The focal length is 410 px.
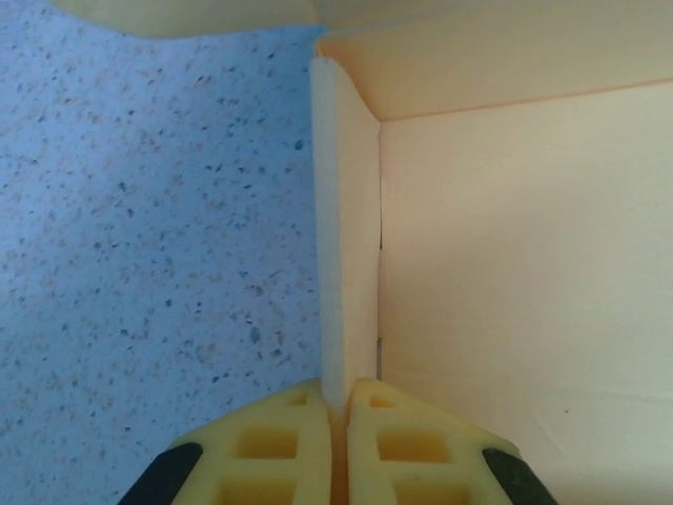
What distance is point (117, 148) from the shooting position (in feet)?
0.540

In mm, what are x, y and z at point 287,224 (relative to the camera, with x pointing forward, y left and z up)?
(131, 16, 9)

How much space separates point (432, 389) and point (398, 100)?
0.075m

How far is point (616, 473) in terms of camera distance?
93 millimetres

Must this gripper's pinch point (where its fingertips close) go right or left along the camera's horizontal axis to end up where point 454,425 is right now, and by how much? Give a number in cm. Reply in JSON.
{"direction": "right", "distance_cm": 1.9}

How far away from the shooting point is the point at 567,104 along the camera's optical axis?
0.321ft

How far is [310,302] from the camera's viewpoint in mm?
126

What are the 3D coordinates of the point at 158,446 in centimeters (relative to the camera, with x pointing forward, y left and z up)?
(14.7, 6.5, -7.1)

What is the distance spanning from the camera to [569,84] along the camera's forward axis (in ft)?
0.307

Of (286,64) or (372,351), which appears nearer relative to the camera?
(372,351)

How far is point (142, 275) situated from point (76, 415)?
0.221 feet

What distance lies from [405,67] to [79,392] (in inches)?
6.81

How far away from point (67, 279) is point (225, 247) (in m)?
0.084

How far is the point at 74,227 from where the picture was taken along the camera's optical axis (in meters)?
0.173

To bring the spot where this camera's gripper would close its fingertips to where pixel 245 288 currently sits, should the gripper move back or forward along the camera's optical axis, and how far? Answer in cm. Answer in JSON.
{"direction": "forward", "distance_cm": 4.2}

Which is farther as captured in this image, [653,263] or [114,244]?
[114,244]

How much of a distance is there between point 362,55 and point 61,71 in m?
0.166

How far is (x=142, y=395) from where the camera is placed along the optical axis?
0.152m

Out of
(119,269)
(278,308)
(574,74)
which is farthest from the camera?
(119,269)

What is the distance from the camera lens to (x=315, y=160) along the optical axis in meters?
0.078

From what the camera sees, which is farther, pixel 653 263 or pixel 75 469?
pixel 75 469

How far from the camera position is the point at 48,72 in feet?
0.612

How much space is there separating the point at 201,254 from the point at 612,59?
0.128 m

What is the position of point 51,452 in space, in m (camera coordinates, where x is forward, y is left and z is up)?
(0.171, 0.120, -0.085)

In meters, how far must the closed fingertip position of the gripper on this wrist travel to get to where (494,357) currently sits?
0.041

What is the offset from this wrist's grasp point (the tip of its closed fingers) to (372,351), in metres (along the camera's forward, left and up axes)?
(0.011, -0.008, 0.009)

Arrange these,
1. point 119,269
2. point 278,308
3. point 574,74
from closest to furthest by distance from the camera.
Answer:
point 574,74
point 278,308
point 119,269
